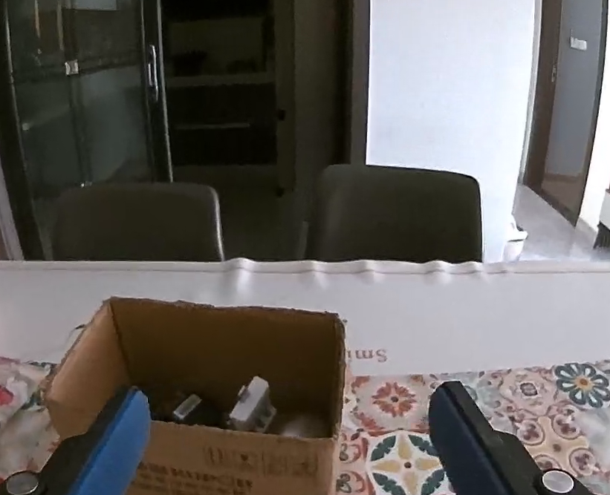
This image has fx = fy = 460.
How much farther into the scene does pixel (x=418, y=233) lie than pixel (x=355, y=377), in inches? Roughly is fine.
16 inches.
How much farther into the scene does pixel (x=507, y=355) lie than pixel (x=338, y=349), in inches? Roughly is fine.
7 inches.
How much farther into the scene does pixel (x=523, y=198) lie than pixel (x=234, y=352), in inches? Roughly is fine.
111 inches.
